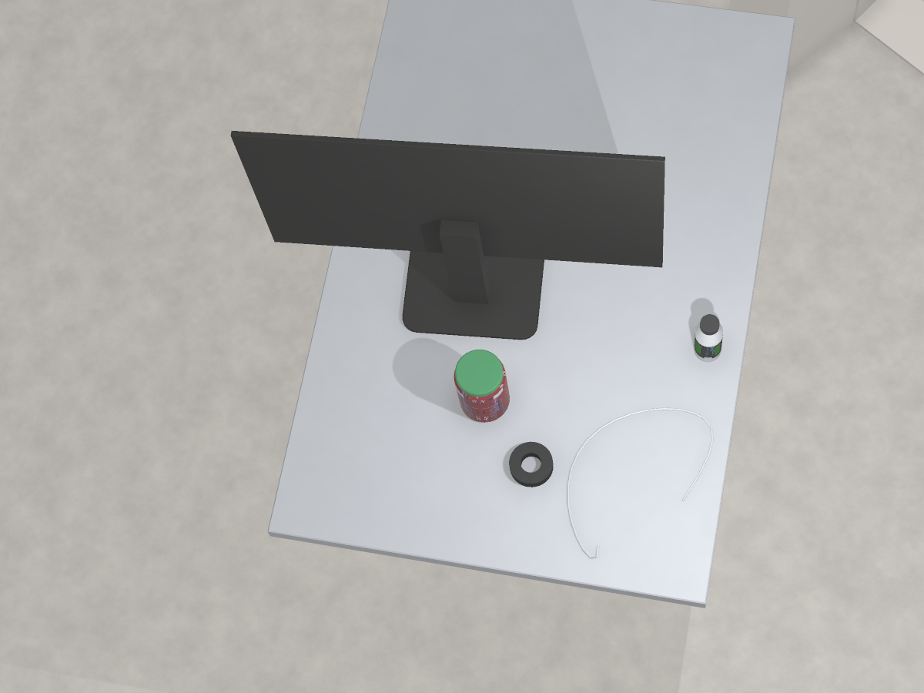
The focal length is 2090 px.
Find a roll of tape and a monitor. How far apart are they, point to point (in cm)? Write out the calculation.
Roll of tape: at (526, 453), depth ≈ 326.9 cm
Monitor: at (460, 216), depth ≈ 312.1 cm
Difference across the image ≈ 37.5 cm
Depth difference = 326.9 - 312.1 = 14.8 cm
Distance = √(difference across the image² + depth difference²) = √(37.5² + 14.8²) = 40.3 cm
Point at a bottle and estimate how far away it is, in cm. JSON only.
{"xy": [708, 339], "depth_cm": 323.4}
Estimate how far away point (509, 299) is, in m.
3.37
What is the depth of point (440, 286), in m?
3.39
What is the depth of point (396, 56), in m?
3.56
